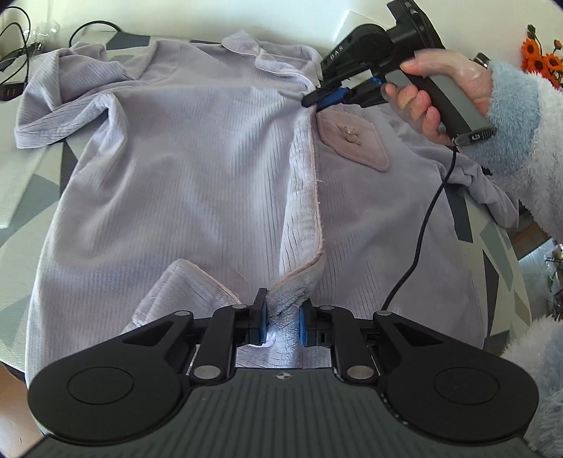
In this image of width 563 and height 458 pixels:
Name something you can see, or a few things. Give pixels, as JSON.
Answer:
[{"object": "table", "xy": [32, 197]}]

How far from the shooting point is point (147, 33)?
0.382 m

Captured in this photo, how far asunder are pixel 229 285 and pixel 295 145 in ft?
0.521

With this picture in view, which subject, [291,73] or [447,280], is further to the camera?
[291,73]

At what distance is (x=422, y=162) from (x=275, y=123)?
0.249m

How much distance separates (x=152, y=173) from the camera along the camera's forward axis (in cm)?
21.1

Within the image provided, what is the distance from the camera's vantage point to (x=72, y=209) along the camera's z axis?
6.50 inches

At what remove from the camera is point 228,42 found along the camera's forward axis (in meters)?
0.359

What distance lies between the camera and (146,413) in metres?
0.041

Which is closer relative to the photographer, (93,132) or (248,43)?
(93,132)

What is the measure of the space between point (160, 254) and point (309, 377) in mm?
156

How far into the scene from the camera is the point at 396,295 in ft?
0.733

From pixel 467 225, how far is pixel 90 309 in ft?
1.723

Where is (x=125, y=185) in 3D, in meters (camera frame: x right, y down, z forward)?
(-0.136, -0.042, 0.194)

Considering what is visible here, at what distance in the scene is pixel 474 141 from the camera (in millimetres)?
177

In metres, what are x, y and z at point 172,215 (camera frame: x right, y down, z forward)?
(-0.088, -0.015, 0.196)

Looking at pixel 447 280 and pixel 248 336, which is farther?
pixel 447 280

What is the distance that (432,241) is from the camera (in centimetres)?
28.2
